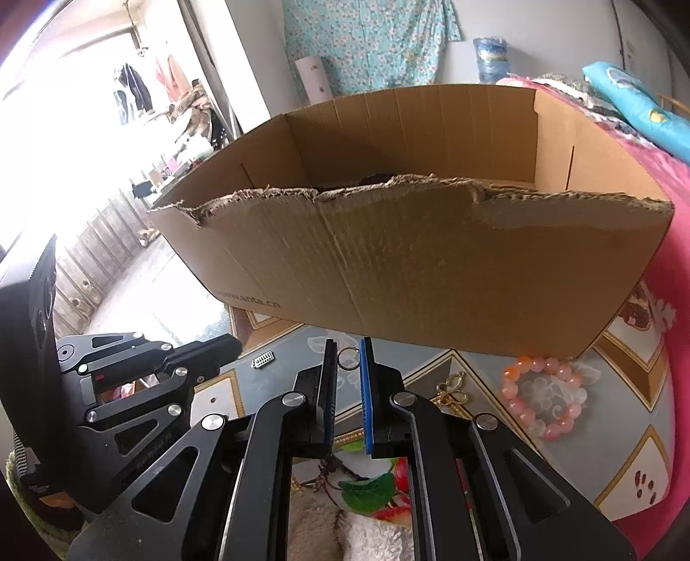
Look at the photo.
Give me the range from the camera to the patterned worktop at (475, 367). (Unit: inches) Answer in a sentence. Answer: Looking through the camera, the patterned worktop at (475, 367) is about 5.3 inches away.
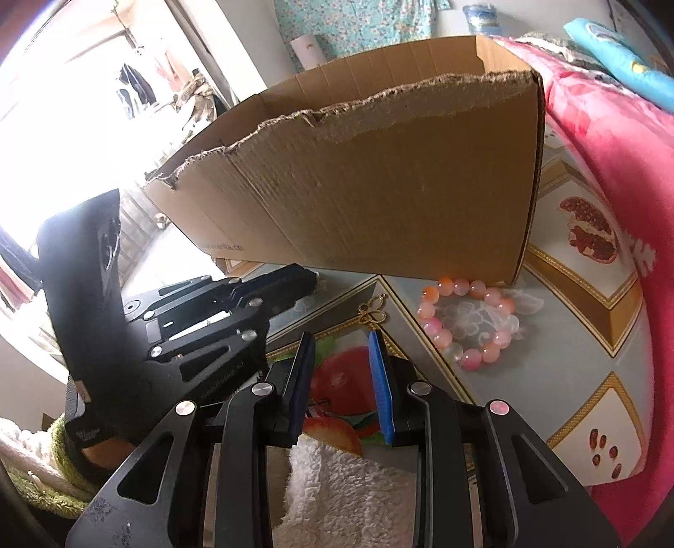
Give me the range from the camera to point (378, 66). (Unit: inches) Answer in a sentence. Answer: Looking through the camera, point (378, 66) is about 8.4 inches away.
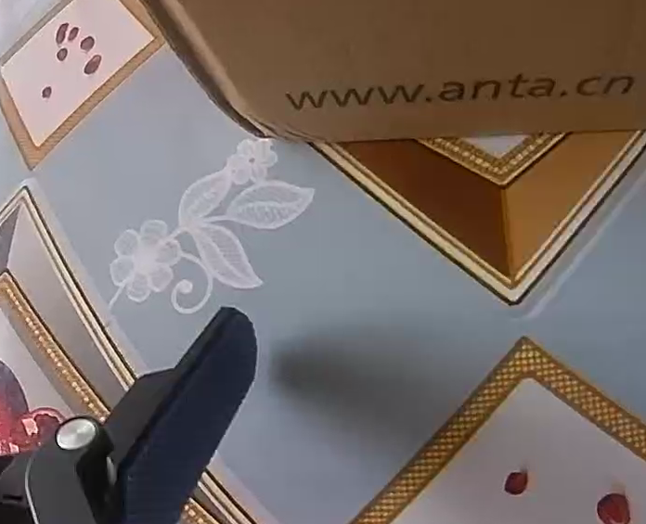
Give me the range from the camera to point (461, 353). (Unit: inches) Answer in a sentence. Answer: Looking through the camera, point (461, 353) is about 4.8 inches away.
